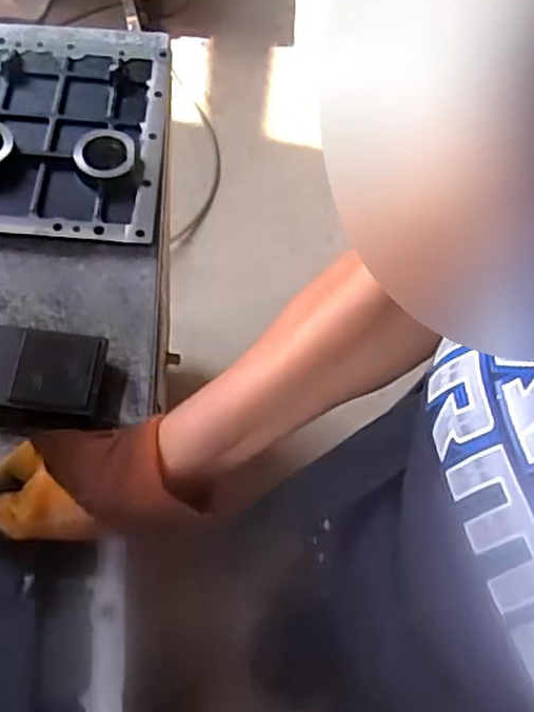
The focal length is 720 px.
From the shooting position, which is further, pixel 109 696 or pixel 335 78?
pixel 335 78

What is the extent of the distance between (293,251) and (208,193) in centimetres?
24.1

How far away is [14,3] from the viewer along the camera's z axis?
1698 mm

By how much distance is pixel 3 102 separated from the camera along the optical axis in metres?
0.67

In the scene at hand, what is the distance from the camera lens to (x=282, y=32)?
190.5 cm

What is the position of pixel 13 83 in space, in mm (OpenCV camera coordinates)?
(-251, -270, 679)

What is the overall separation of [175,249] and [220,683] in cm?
86.0

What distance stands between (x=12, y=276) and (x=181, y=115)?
3.850 ft

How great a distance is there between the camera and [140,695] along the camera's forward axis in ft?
3.45

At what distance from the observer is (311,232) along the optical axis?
152.1cm

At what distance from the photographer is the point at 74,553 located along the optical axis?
0.43 m

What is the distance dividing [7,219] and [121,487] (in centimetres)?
32.0

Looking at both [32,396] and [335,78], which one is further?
[335,78]

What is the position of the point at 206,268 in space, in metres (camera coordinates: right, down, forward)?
(-0.134, -0.197, 1.564)

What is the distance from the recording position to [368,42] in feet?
6.60

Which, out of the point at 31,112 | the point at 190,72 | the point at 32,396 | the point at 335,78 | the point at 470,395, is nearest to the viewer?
the point at 470,395

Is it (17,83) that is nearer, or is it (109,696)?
(109,696)

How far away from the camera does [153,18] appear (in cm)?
184.7

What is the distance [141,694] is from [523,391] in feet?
3.17

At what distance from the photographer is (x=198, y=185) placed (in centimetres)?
163.2

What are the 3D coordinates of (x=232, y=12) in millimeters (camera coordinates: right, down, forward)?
(-96, -932, 1880)

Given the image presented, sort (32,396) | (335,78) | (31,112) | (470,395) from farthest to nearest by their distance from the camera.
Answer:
(335,78) → (31,112) → (32,396) → (470,395)

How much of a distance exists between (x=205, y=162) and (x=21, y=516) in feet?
4.49
